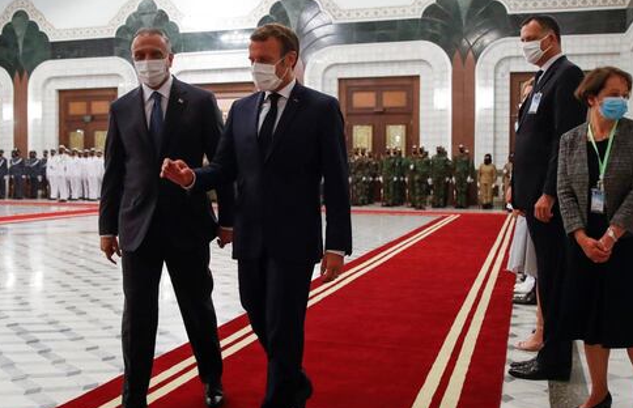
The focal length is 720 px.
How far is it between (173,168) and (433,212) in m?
12.0

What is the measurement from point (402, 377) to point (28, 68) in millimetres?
18375

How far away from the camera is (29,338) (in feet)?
12.3

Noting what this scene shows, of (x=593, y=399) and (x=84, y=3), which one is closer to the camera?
(x=593, y=399)

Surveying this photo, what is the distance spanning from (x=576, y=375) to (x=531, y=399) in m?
0.45

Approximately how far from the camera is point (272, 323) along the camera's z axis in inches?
85.4

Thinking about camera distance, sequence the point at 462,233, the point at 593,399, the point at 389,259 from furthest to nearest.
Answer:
the point at 462,233
the point at 389,259
the point at 593,399

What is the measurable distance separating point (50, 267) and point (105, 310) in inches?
81.8

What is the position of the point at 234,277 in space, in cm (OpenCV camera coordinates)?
(-66, 60, 580)

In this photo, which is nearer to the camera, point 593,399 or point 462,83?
point 593,399

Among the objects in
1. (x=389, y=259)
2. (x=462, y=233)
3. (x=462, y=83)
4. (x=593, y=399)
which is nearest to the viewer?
(x=593, y=399)

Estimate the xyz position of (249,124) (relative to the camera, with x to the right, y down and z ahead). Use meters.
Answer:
(-0.22, -0.25, 2.30)

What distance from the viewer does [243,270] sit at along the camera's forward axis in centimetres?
228

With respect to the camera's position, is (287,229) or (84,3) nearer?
(287,229)

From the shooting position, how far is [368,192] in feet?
53.3

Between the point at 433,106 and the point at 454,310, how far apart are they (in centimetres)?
1232

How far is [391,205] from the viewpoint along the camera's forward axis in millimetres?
15682

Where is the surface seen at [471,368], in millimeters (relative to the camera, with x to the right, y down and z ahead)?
(689, 732, 3248)

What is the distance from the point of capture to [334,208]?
222 cm

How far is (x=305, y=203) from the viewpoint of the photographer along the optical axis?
2.25 metres

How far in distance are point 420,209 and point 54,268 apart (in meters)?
9.51

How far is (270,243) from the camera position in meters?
2.18

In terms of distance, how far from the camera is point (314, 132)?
7.39ft
